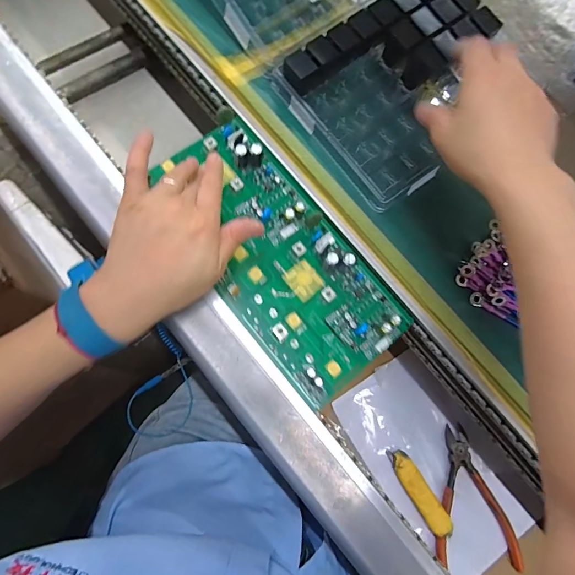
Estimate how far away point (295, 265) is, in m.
0.318
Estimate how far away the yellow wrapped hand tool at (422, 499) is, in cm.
38.6
